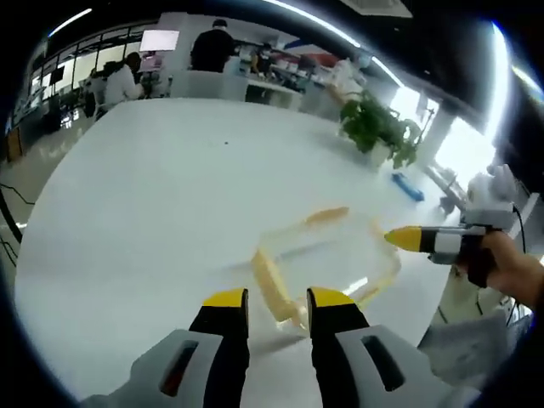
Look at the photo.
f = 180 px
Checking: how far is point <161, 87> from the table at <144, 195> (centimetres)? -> 359.9 centimetres.
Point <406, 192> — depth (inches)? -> 24.9 inches.
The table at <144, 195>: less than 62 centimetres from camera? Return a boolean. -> True
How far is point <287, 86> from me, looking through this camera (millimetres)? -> 3575 millimetres.
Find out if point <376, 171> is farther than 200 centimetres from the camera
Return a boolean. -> False
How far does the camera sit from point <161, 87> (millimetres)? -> 2332 millimetres.
